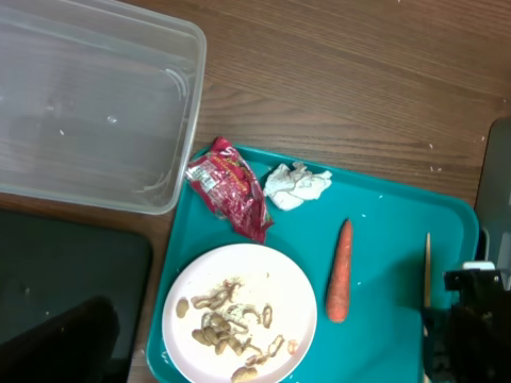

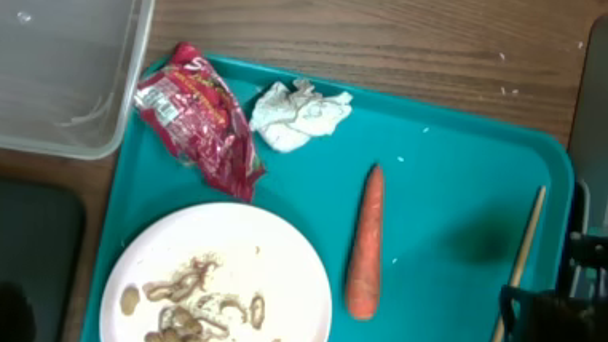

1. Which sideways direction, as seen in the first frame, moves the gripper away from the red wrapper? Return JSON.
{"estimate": "right"}
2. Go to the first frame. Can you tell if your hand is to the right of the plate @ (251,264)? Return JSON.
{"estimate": true}
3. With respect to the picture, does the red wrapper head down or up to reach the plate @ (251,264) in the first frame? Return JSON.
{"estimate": "down"}
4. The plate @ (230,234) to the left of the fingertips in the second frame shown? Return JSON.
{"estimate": true}
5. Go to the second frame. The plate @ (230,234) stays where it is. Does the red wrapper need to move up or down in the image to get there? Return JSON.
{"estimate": "down"}
